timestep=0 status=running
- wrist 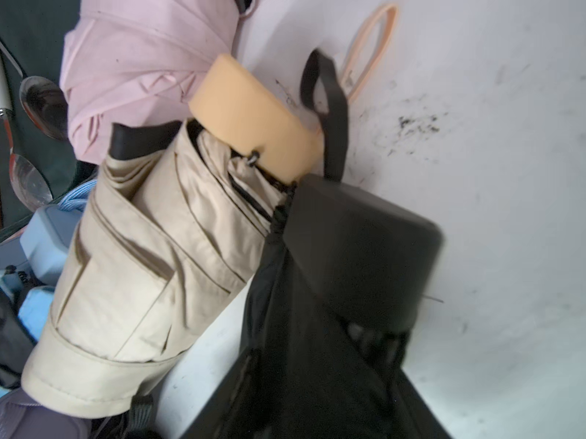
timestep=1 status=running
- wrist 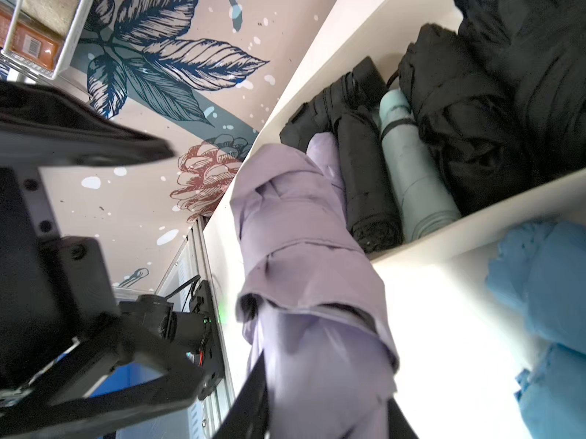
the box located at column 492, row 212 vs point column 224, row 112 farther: point column 224, row 112
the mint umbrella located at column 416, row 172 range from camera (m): 0.188
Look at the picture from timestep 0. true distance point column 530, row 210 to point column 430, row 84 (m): 0.062
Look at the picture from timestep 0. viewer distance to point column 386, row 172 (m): 0.109
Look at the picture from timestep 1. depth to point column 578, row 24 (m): 0.135
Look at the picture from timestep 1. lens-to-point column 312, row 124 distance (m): 0.334
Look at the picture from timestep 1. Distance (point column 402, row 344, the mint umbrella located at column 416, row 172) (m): 0.144
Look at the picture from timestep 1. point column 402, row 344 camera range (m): 0.217
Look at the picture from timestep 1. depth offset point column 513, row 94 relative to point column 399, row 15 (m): -0.107
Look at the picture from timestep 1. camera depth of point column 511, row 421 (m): 0.153
